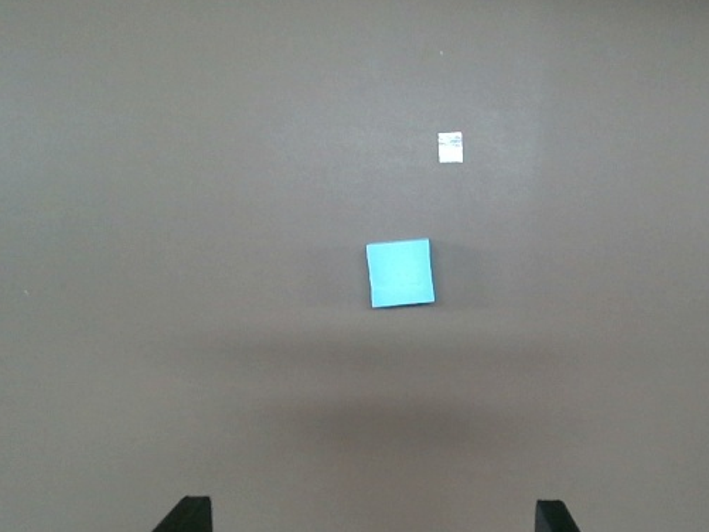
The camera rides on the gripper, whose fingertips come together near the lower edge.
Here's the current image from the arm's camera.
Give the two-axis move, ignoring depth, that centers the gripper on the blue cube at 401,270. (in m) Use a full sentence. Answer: To line the gripper up with the blue cube at 401,270, it should move 0.000 metres right and 0.060 metres up.
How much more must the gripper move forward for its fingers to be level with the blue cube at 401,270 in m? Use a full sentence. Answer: The blue cube at 401,270 lies ahead of the gripper tips, along the gripper axis, by 0.394 metres.
